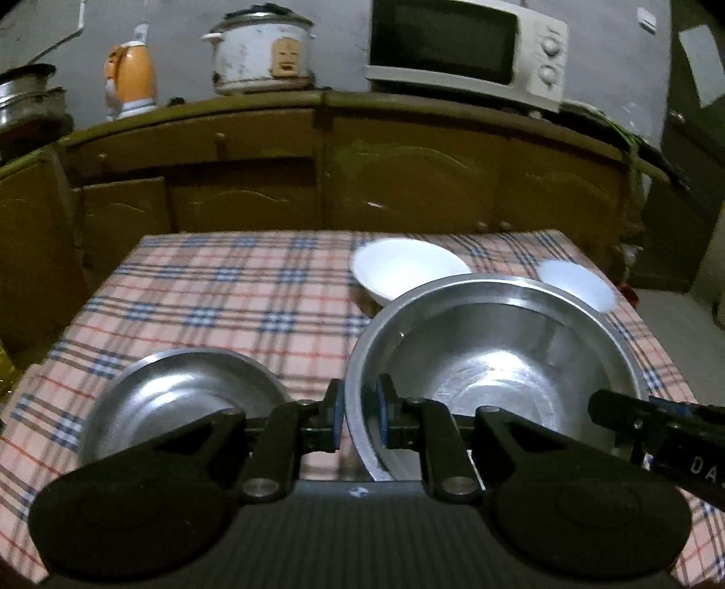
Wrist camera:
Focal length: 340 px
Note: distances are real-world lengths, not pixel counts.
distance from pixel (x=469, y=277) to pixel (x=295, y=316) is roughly 0.25 m
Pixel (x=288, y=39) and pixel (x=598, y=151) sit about 0.78 m from each other.
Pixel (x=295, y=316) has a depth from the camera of 0.41 m.
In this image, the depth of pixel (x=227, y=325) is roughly 0.39 m.
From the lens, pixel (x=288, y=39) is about 0.62 m away.
